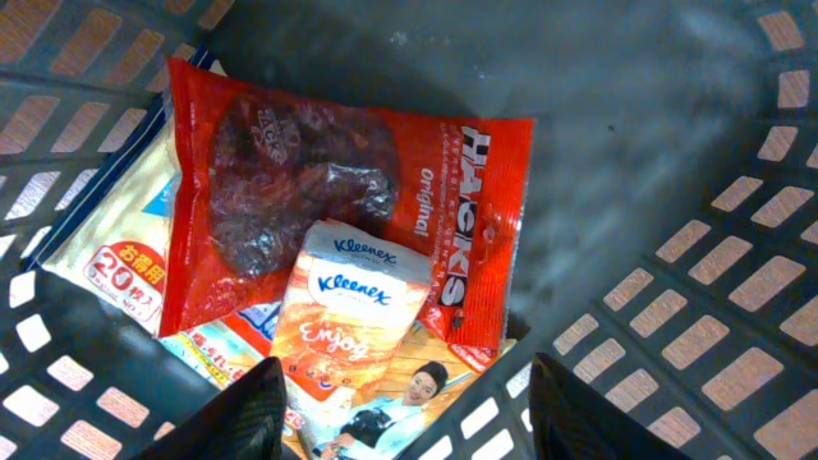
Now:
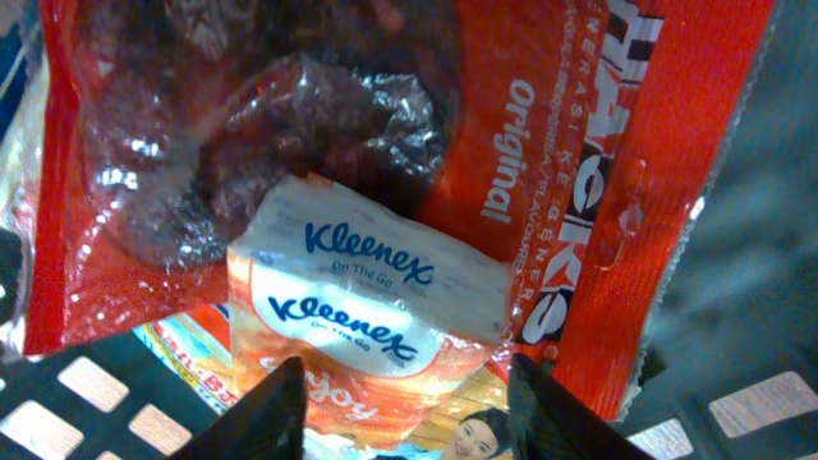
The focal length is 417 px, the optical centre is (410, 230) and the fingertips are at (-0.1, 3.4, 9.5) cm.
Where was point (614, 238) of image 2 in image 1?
[482, 245]
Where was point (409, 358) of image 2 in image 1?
[387, 304]
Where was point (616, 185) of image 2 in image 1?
[480, 217]
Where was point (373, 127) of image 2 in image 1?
[355, 194]
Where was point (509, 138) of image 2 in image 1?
[423, 195]
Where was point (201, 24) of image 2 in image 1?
[274, 149]
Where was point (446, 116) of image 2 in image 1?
[394, 187]
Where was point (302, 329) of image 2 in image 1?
[330, 297]
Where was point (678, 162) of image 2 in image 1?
[506, 203]
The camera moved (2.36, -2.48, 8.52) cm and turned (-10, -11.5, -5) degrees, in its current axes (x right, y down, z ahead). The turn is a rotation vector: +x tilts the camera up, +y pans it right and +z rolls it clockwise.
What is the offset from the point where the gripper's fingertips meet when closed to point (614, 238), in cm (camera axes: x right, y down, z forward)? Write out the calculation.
Same point in image 1: (482, 245)
Lens distortion: small
Without the rotation = (482, 245) rotated by (10, 11.5, 5) degrees = (575, 181)
Disparity in y = 181 - 238 = -57 px
Pixels from centre = 181 - 230 = -49 px
Depth = (focal length * move down - pixels from centre * move ahead) / disparity = (417 * (-2.48) - (-49) * 8.52) / (-57) = (-1034.16 - (-417.48)) / (-57) = -616.68 / (-57) = 10.8 cm
Right of the camera = (x - centre x) * depth / focal length = (614 - 410) * 10.8 / 417 = 5.3 cm
Down from the camera = (y - centre y) * depth / focal length = (238 - 230) * 10.8 / 417 = 0.2 cm
From the fingertips = (right, down, depth) - fingertips = (5.3, 0.2, 10.8) - (-0.1, 3.4, 9.5) = (5.4, -3.2, 1.3) cm
Would the fingertips close on that exact spot? no
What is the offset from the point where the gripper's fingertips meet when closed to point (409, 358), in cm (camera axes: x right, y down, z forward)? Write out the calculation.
Same point in image 1: (387, 304)
Lens distortion: small
Without the rotation = (387, 304) rotated by (10, 11.5, 5) degrees = (468, 232)
Disparity in y = 232 - 358 = -126 px
Pixels from centre = 232 - 230 = 2 px
Depth = (focal length * move down - pixels from centre * move ahead) / disparity = (417 * (-2.48) - 2 * 8.52) / (-126) = (-1034.16 - 17.04) / (-126) = -1051.2 / (-126) = 8.3 cm
Right of the camera = (x - centre x) * depth / focal length = (409 - 410) * 8.3 / 417 = 0.0 cm
Down from the camera = (y - centre y) * depth / focal length = (358 - 230) * 8.3 / 417 = 2.5 cm
From the fingertips = (right, down, depth) - fingertips = (0.0, 2.5, 8.3) - (-0.1, 3.4, 9.5) = (0.1, -0.9, -1.2) cm
Would the fingertips close on that exact spot? maybe
